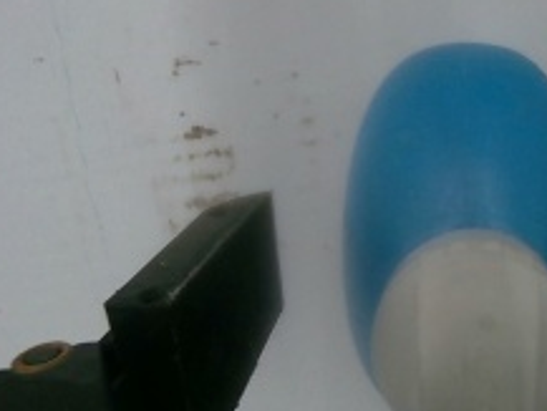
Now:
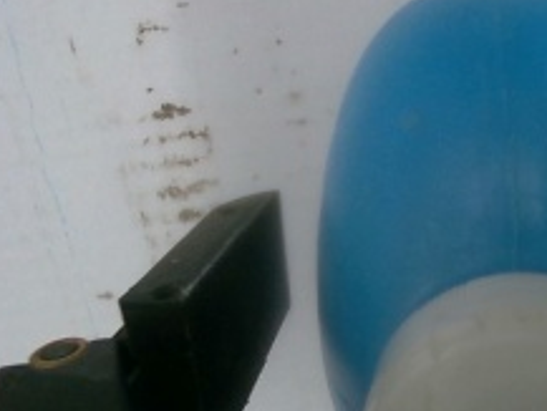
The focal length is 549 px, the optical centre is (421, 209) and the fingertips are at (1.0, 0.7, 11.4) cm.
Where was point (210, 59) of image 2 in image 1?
[235, 88]
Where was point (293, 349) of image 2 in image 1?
[288, 350]
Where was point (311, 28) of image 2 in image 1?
[322, 64]
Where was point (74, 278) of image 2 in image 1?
[107, 279]
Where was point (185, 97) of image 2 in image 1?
[212, 120]
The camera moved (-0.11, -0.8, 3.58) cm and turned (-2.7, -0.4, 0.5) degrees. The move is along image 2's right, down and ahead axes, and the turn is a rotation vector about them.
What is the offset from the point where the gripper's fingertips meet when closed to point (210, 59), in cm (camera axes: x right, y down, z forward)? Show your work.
Match in image 1: (235, 88)
Lens distortion: small
Without the rotation = (235, 88) rotated by (2.7, 0.4, -0.5) degrees = (236, 63)
Parallax in x = 236 - 210 = 26 px
Pixels from centre = 236 - 421 = -185 px
Depth = (focal length × move right - pixels from centre × move ahead) / parallax = (549 × (-0.11) - (-185) × 3.58) / 26 = (-60.39 - (-662.3)) / 26 = 601.91 / 26 = 23.2 cm
Right of the camera = (x - centre x) × depth / focal length = (210 - 421) × 23.2 / 549 = -8.9 cm
Down from the camera = (y - centre y) × depth / focal length = (59 - 209) × 23.2 / 549 = -6.3 cm
Offset = (right, down, depth) - fingertips = (-8.9, -6.3, 23.2) - (1.0, 0.7, 11.4) = (-9.9, -7.0, 11.8) cm
Would closing now pinch that exact spot? no
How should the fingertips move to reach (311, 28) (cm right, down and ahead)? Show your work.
Match in image 1: (322, 64)
Lens distortion: small, but there's too little parallax to triangulate reliably
Estimated depth ≈ 21.8 cm
Right of the camera = (x - centre x) × depth / focal length = (311 - 421) × 21.8 / 549 = -4.4 cm
Down from the camera = (y - centre y) × depth / focal length = (28 - 209) × 21.8 / 549 = -7.2 cm
Offset = (right, down, depth) - fingertips = (-4.4, -7.2, 21.8) - (1.0, 0.7, 11.4) = (-5.4, -7.9, 10.4) cm
Would closing now pinch that exact spot? no
